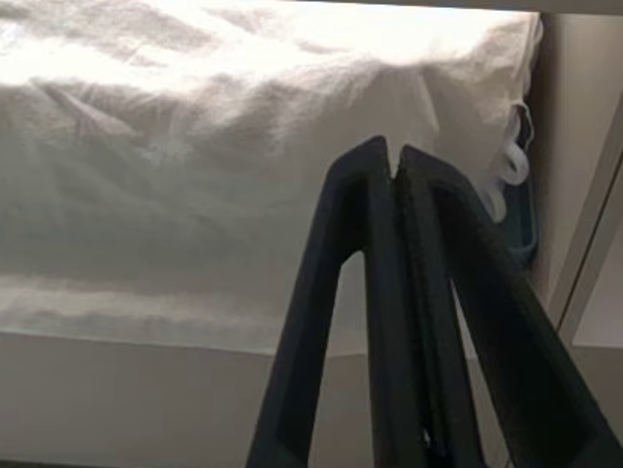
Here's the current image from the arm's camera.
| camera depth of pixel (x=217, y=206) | 89.4 centimeters |
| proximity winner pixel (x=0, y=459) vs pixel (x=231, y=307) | pixel (x=231, y=307) |
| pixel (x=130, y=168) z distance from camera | 88.5 centimeters |
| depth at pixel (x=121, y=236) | 92.3 centimeters |
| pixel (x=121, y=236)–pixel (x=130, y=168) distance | 7.3 centimeters |
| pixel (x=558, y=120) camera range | 83.3 centimeters |
